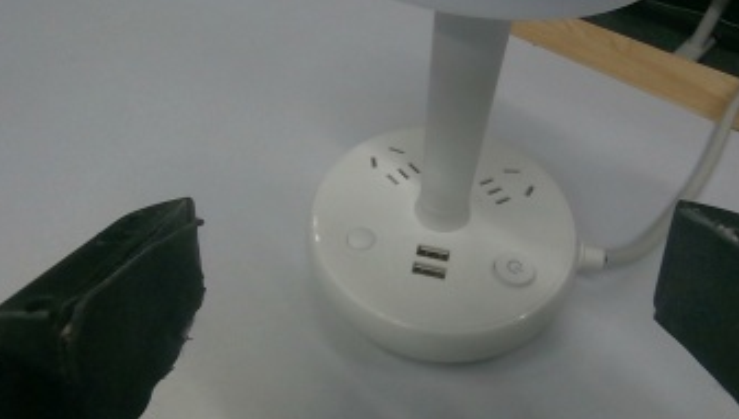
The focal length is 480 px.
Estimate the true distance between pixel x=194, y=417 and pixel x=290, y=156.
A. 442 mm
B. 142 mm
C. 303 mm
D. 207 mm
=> B.
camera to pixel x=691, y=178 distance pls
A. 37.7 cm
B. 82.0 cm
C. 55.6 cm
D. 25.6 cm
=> D.
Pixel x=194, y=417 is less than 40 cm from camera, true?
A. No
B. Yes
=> B.
